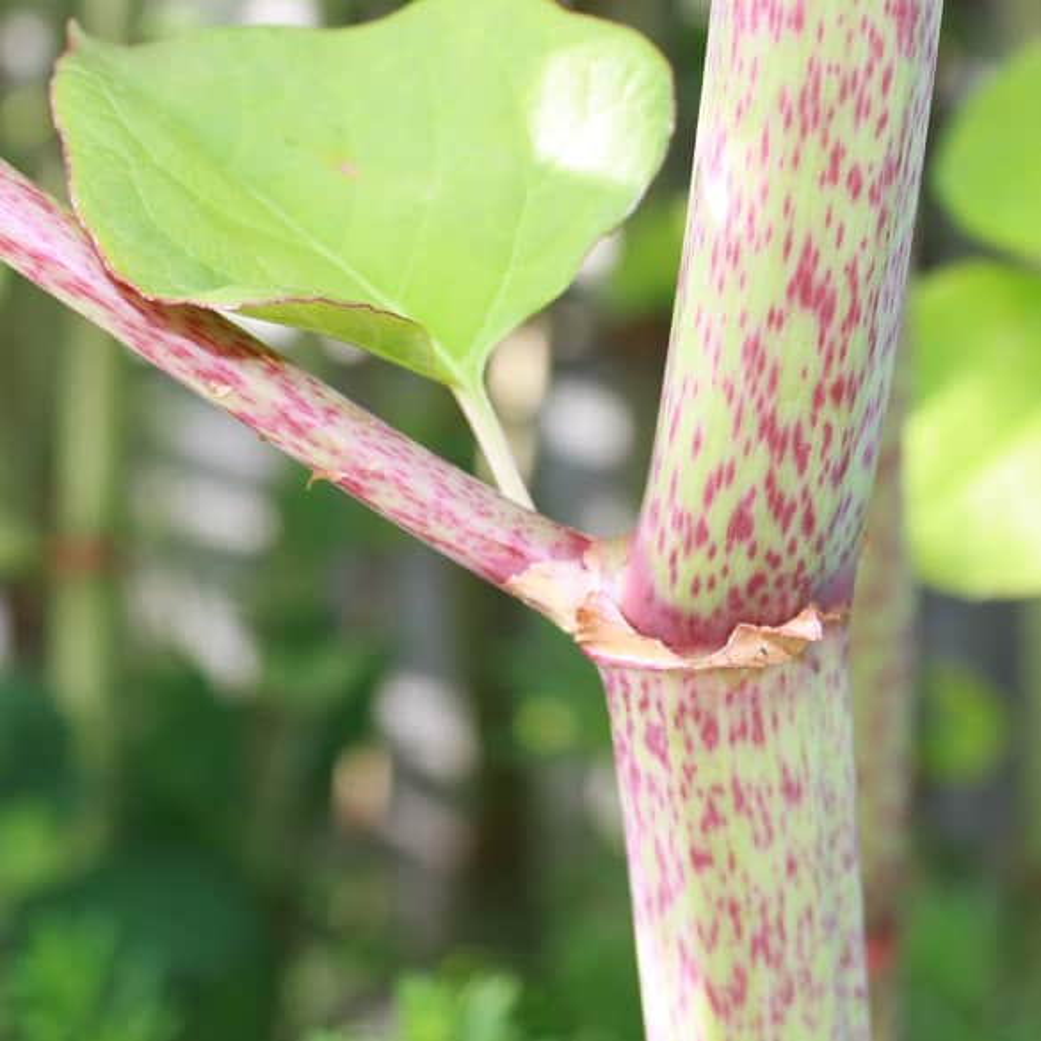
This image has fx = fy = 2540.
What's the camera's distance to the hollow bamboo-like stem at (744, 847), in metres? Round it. About 0.26m from the camera.
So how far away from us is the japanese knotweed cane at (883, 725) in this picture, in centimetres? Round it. Maybe 34cm.
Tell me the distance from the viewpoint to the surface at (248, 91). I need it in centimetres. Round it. I'd estimate 29cm.
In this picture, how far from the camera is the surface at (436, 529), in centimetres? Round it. Maybe 26cm.
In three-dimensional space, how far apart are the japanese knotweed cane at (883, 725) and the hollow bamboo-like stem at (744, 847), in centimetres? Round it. Best guess: 9cm.
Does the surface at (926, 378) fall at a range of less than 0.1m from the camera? No
